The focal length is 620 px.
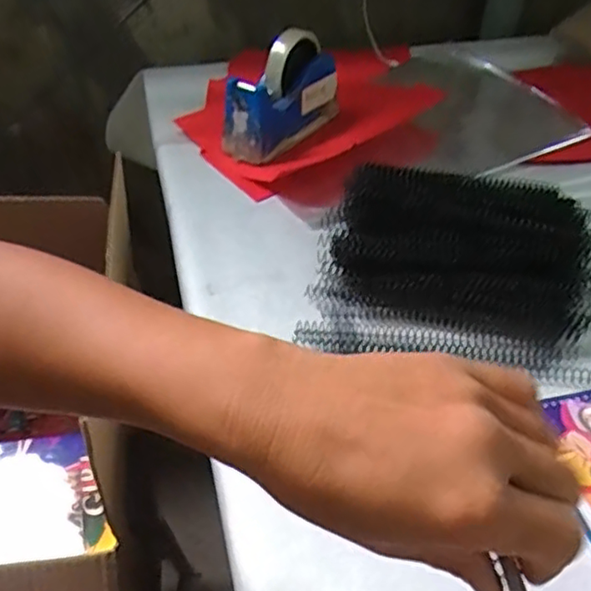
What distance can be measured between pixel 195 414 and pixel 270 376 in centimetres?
2.8

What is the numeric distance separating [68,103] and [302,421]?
107.9cm

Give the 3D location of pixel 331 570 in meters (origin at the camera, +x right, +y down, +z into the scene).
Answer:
(0.022, 0.165, 0.370)

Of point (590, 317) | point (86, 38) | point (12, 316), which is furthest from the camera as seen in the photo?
point (86, 38)

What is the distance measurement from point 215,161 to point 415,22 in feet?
1.578

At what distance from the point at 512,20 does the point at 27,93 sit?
0.837m

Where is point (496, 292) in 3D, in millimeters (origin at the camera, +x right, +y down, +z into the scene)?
(170, -2, 525)

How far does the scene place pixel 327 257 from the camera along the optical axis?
558mm

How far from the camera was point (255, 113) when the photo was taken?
66.9cm

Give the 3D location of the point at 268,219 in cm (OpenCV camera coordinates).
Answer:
(-2.8, -7.7, 63.2)

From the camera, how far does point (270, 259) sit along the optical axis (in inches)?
23.27

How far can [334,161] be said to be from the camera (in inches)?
26.25

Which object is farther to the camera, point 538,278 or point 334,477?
point 538,278

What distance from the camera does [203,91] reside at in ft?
2.807

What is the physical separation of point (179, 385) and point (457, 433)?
0.094 metres

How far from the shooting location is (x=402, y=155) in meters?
0.738

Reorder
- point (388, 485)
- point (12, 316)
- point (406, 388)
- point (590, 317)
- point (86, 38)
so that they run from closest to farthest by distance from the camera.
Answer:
point (388, 485)
point (406, 388)
point (12, 316)
point (590, 317)
point (86, 38)

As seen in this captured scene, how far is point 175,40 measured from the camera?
3.251 ft

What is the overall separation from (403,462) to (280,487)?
0.044 metres

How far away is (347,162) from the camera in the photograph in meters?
0.670

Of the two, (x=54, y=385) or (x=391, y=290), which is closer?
(x=54, y=385)

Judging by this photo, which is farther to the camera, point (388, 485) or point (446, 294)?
point (446, 294)

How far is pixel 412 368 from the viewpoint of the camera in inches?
8.78
